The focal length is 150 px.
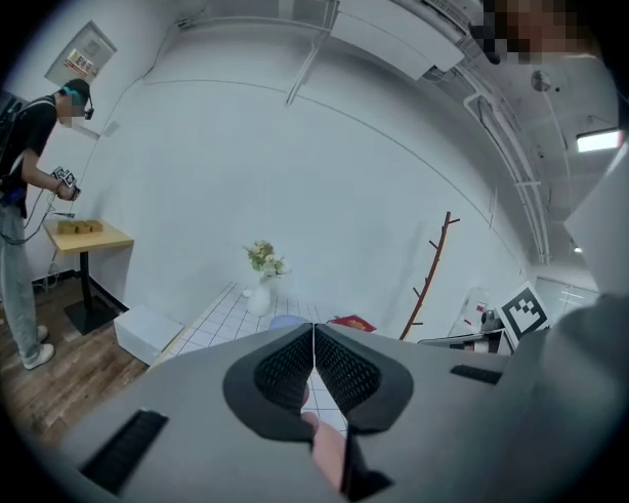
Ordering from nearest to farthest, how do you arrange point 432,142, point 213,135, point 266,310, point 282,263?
1. point 282,263
2. point 266,310
3. point 213,135
4. point 432,142

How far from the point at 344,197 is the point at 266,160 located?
0.550 m

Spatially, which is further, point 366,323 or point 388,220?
point 388,220

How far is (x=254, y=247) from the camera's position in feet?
2.032

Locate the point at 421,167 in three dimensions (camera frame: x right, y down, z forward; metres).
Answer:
(0.896, -0.700, 1.032)

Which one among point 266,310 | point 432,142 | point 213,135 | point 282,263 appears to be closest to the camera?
point 282,263

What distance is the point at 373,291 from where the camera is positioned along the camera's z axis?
3.546ft

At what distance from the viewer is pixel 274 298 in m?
0.879

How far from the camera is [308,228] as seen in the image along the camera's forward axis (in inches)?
37.35

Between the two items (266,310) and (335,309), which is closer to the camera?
(266,310)

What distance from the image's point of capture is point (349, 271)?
102.9cm

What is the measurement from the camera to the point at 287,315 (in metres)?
0.689

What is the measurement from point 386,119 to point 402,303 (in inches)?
60.14

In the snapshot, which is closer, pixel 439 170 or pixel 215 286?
pixel 215 286

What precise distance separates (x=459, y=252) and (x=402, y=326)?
948 millimetres

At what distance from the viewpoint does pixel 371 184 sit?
979 mm

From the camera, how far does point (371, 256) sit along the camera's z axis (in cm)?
104.3

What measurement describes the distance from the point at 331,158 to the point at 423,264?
3.650 feet

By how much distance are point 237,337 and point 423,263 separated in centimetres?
137.6

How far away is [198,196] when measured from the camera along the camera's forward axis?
80.8cm

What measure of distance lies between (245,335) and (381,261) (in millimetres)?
957

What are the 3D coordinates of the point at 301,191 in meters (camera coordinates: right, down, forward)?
(-0.080, -0.375, 0.911)

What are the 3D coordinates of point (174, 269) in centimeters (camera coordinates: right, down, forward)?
(-95.1, 13.2, 83.6)
